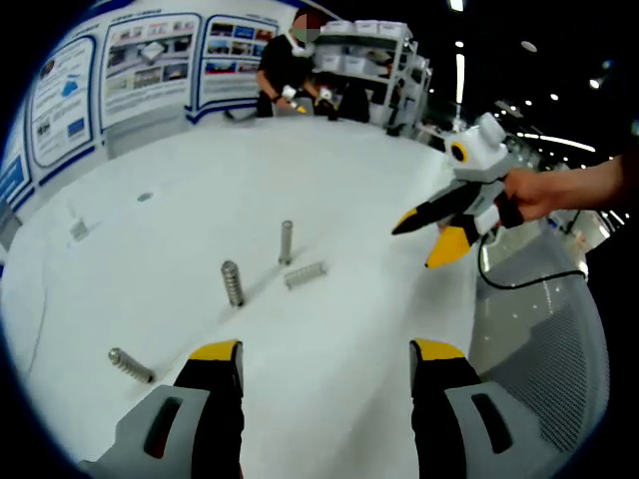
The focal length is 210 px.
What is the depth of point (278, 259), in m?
0.256
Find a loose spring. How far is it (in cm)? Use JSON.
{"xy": [307, 274], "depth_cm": 24.0}
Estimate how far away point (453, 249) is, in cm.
17.0
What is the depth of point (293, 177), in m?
0.443
